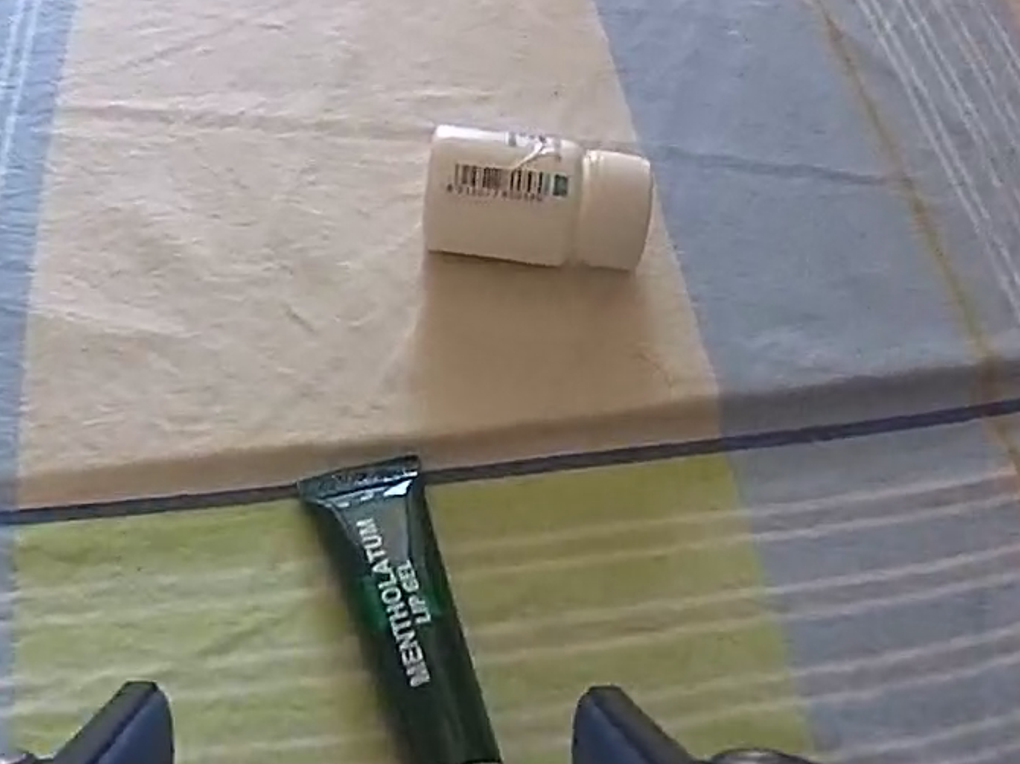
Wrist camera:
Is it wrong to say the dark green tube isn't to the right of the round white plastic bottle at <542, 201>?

no

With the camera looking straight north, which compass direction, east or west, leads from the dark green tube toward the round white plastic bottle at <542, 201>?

east

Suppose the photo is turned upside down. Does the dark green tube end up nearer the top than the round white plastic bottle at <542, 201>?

yes

